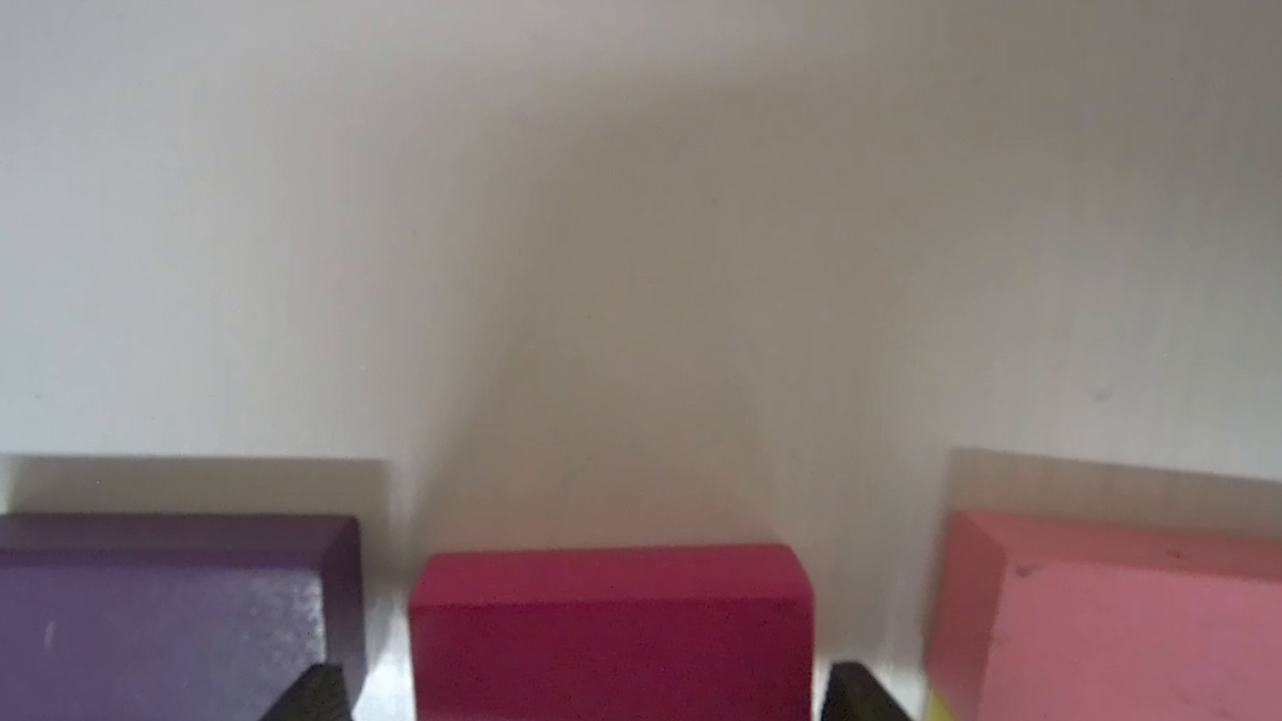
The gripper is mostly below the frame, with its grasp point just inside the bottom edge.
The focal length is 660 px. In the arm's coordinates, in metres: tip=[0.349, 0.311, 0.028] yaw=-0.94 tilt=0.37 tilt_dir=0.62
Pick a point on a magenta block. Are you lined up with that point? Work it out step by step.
Magenta block: pixel (610, 624)
Going straight down, the gripper lands at: (574, 716)
Error right in the image: about 0.004 m
Error up in the image: about 0.013 m
Image right, in the arm's axes = (cos(yaw), sin(yaw)) = (cos(-0.94), sin(-0.94)) = (0.590, -0.808)
Image up, in the arm's axes = (-sin(yaw), cos(yaw)) = (0.808, 0.590)
Move = error right * image right + error up * image up = 0.004 * (0.590, -0.808) + 0.013 * (0.808, 0.590) = (0.013, 0.004) m
Target = tip + move = (0.349, 0.311) + (0.013, 0.004) = (0.362, 0.315) m
Distance to move = sqrt(0.013^2 + 0.004^2) = 0.014 m
Lined up (within 0.02 m)? 0.014 < 0.02, so yes
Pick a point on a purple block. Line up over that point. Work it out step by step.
Purple block: pixel (137, 633)
Going straight down, the gripper lands at: (574, 716)
Error right in the image: about -0.065 m
Error up in the image: about 0.009 m
Image right, in the arm's axes = (cos(yaw), sin(yaw)) = (cos(-0.94), sin(-0.94)) = (0.590, -0.808)
Image up, in the arm's axes = (-sin(yaw), cos(yaw)) = (0.808, 0.590)
Move = error right * image right + error up * image up = -0.065 * (0.590, -0.808) + 0.009 * (0.808, 0.590) = (-0.031, 0.058) m
Target = tip + move = (0.349, 0.311) + (-0.031, 0.058) = (0.318, 0.369) m
Distance to move = sqrt((-0.031)^2 + 0.058^2) = 0.066 m
Lined up before moving (within 0.02 m)? 0.066 >= 0.02, so no
